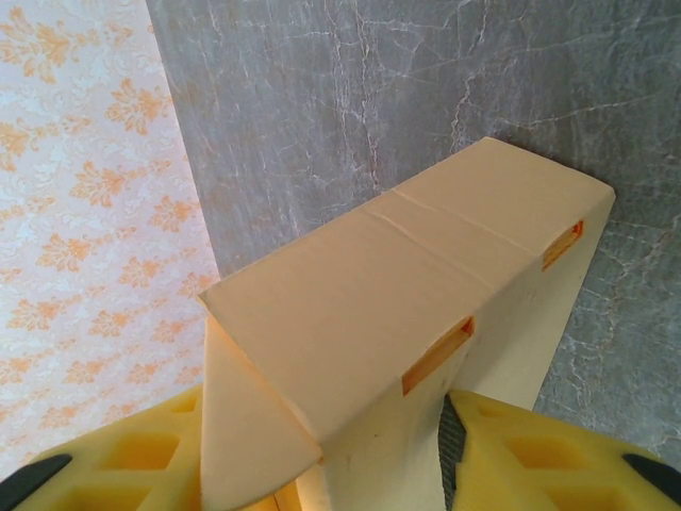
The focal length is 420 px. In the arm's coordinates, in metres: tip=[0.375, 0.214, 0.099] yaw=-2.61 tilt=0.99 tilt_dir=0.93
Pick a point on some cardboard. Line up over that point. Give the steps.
Cardboard: at (358, 322)
Where the gripper would land: (568, 253)
Offset right in the picture ~ -0.002 m
Offset up in the picture ~ 0.029 m, ignoring height (the point only appears below the landing spot because of the viewpoint)
Picture right, in the arm's axes = (cos(yaw), sin(yaw)) = (cos(-2.61), sin(-2.61)) = (-0.862, -0.507)
Picture up, in the arm's axes = (-sin(yaw), cos(yaw)) = (0.507, -0.862)
Move = offset right * picture right + offset up * picture up = -0.002 * (-0.862, -0.507) + 0.029 * (0.507, -0.862) = (0.016, -0.024) m
Goal = tip + move = (0.375, 0.214) + (0.016, -0.024) = (0.391, 0.190) m
Distance to move = sqrt(0.016**2 + (-0.024)**2) = 0.029 m
Lined up already (within 0.02 m)? 0.029 >= 0.02, so no
